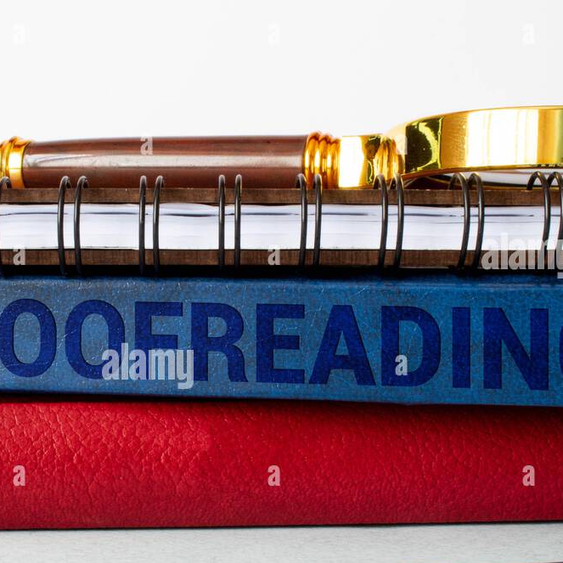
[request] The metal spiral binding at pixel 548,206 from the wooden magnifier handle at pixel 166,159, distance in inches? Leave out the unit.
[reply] 2.8
